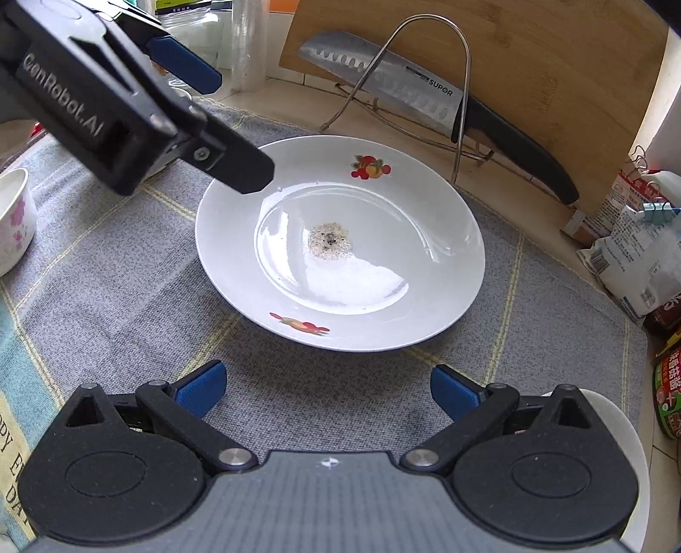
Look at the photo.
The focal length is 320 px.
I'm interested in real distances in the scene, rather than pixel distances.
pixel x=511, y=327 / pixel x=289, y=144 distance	8.3 inches.
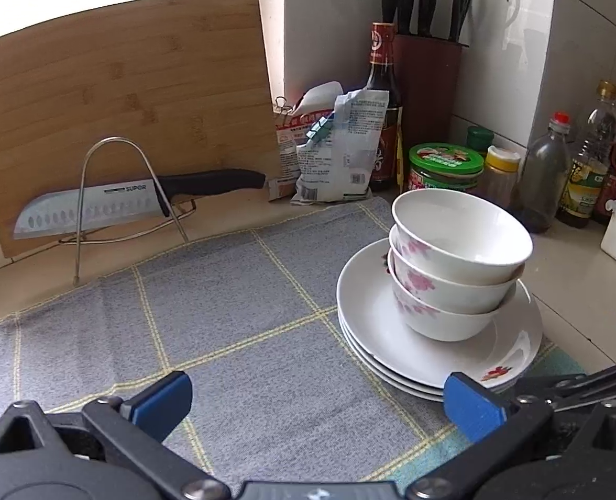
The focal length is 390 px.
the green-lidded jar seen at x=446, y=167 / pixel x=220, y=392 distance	14.3 inches.
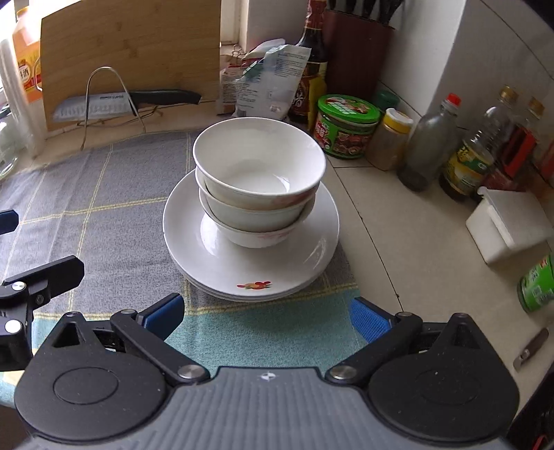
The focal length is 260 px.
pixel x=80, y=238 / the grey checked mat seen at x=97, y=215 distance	1.6 inches.
